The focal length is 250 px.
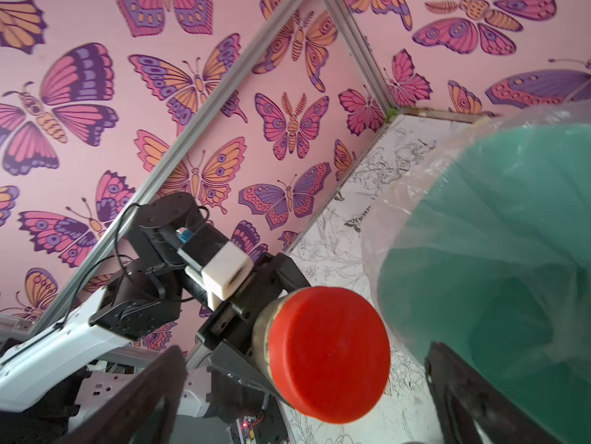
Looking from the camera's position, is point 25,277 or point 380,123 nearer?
point 25,277

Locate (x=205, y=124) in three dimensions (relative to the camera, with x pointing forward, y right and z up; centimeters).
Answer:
(57.4, -20.4, 20.7)

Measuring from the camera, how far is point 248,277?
0.260m

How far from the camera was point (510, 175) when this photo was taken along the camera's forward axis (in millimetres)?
242

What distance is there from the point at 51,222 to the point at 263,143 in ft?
1.620

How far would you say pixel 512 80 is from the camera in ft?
1.477

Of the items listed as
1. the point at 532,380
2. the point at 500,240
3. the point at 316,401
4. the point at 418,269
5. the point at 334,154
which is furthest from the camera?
the point at 334,154

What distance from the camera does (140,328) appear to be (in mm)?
294

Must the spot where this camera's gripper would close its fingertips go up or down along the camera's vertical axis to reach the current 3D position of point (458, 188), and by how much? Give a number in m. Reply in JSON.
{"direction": "up", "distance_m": 0.080}

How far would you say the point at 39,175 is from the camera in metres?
0.516

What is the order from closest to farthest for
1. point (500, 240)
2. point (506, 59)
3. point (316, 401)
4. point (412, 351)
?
point (316, 401)
point (412, 351)
point (500, 240)
point (506, 59)

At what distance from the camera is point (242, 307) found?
23.9cm

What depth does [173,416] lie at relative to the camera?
91mm

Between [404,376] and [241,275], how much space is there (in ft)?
1.197

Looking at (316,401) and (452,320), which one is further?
(452,320)

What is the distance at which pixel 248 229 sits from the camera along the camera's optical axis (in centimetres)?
75.3

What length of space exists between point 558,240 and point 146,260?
0.467 meters

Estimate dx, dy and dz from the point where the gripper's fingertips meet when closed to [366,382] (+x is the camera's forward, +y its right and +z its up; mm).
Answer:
(41, 35, -33)

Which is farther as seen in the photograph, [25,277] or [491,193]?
[25,277]

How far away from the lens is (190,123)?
56.3 cm

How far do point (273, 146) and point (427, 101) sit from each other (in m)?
0.432

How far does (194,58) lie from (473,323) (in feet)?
2.281

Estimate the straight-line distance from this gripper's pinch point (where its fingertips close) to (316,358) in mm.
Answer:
41

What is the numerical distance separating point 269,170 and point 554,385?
25.60 inches

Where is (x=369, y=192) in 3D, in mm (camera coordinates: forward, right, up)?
(651, 196, 72)

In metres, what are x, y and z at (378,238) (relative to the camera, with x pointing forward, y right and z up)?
(0.243, 0.083, -0.015)

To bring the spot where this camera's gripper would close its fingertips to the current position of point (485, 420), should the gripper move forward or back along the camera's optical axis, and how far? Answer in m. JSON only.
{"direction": "back", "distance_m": 0.031}
